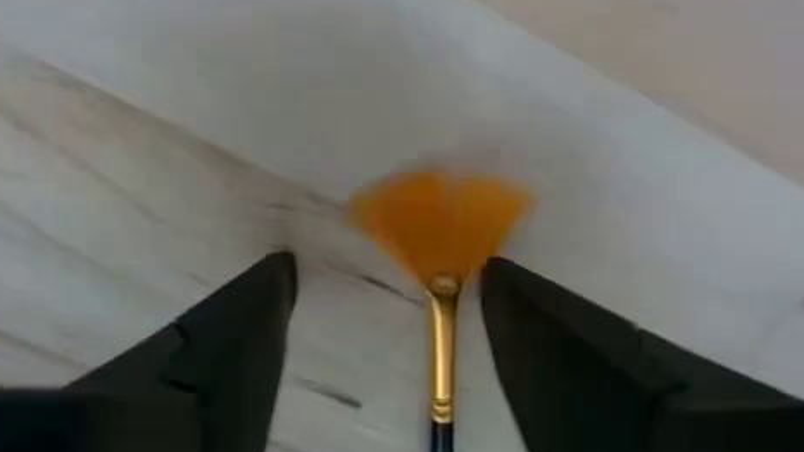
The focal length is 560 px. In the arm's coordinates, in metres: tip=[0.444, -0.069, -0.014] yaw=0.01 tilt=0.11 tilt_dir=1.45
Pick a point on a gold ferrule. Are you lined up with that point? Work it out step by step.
Gold ferrule: pixel (444, 288)
Where the gripper would land: (390, 278)
Error right in the image ≈ 0.010 m
Error up in the image ≈ -0.001 m
Image right, in the arm's axes = (cos(yaw), sin(yaw)) = (cos(0.01), sin(0.01)) = (1.000, 0.010)
Image up, in the arm's axes = (-sin(yaw), cos(yaw)) = (-0.010, 1.000)
Move = error right × image right + error up × image up = 0.010 × (1.000, 0.010) + (-0.001) × (-0.010, 1.000) = (0.010, -0.001) m
Goal = tip + move = (0.444, -0.069) + (0.010, -0.001) = (0.454, -0.070) m
Distance to move = √(0.010² + (-0.001)²) = 0.010 m
Lined up (within 0.02 m)? 0.010 < 0.02, so yes
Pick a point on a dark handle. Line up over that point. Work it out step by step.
Dark handle: pixel (440, 428)
Where the gripper would land: (390, 278)
Error right in the image ≈ 0.011 m
Error up in the image ≈ -0.032 m
Image right, in the arm's axes = (cos(yaw), sin(yaw)) = (cos(0.01), sin(0.01)) = (1.000, 0.010)
Image up, in the arm's axes = (-sin(yaw), cos(yaw)) = (-0.010, 1.000)
Move = error right × image right + error up × image up = 0.011 × (1.000, 0.010) + (-0.032) × (-0.010, 1.000) = (0.011, -0.032) m
Goal = tip + move = (0.444, -0.069) + (0.011, -0.032) = (0.455, -0.101) m
Distance to move = √(0.011² + (-0.032)²) = 0.034 m
Lined up already (within 0.02 m)? 0.034 ≥ 0.02, so no
